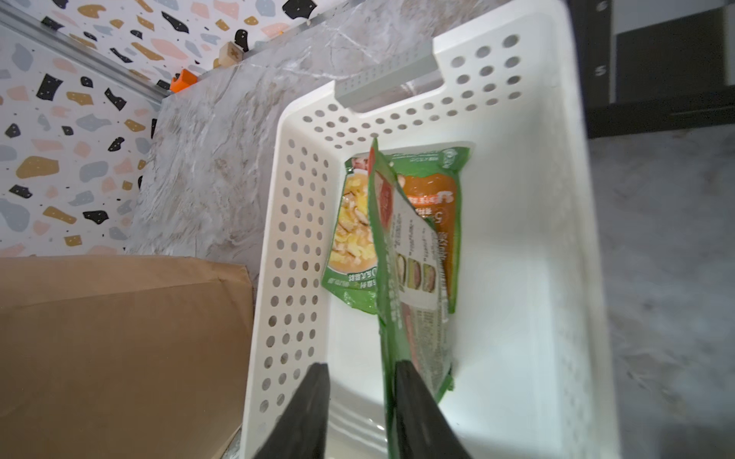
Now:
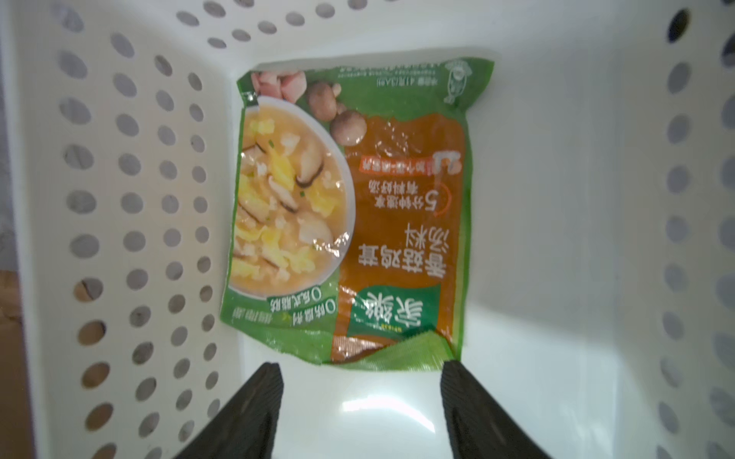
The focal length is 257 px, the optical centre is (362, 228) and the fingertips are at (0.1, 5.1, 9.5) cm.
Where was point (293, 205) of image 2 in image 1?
[366, 222]
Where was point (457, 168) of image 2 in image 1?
[450, 199]
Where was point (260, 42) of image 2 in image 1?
[357, 145]
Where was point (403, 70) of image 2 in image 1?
[422, 154]
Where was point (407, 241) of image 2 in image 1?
[424, 239]
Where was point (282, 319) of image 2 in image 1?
[354, 285]
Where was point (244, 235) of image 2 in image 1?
[339, 239]
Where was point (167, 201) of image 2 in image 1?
[309, 215]
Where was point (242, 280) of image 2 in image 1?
[335, 263]
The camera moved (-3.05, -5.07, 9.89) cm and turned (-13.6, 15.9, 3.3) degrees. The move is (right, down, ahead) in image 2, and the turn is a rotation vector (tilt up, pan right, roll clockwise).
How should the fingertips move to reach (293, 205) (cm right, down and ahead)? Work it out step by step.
In image 1: (366, 222)
Lens distortion: small
With the camera's turn undone = (366, 222) rotated by (13.6, -15.9, -3.3) degrees = (289, 160)
Parallax in y = 160 - 205 = -45 px
Pixels from centre = 160 - 228 = -68 px
Depth = (focal length * move down - pixels from centre * move ahead) / parallax = (257 * (-5.07) - (-68) * 9.89) / (-45) = (-1302.99 - (-672.52)) / (-45) = -630.47 / (-45) = 14.0 cm
Right of the camera = (x - centre x) * depth / focal length = (293 - 362) * 14.0 / 257 = -3.8 cm
Down from the camera = (y - centre y) * depth / focal length = (205 - 228) * 14.0 / 257 = -1.3 cm
Offset = (right, down, depth) - fingertips = (-3.8, -1.3, 14.0) - (0.1, 5.1, 9.5) = (-3.9, -6.4, 4.5) cm
Between the fingers? no
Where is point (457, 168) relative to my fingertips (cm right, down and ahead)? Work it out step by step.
In image 1: (450, 199)
Lens distortion: small
With the camera's turn undone = (450, 199) rotated by (13.6, -15.9, -3.3) degrees = (374, 134)
Parallax in x = 374 - 457 = -83 px
Pixels from centre = 374 - 362 = 12 px
Depth = (focal length * move right - pixels from centre * move ahead) / parallax = (257 * (-3.05) - 12 * 9.89) / (-83) = (-783.85 - 118.68) / (-83) = -902.53 / (-83) = 10.9 cm
Right of the camera = (x - centre x) * depth / focal length = (457 - 362) * 10.9 / 257 = 4.0 cm
Down from the camera = (y - centre y) * depth / focal length = (168 - 228) * 10.9 / 257 = -2.5 cm
Offset = (right, down, depth) - fingertips = (4.0, -2.5, 10.9) - (0.1, 5.1, 9.5) = (3.9, -7.6, 1.4) cm
Between the fingers? no
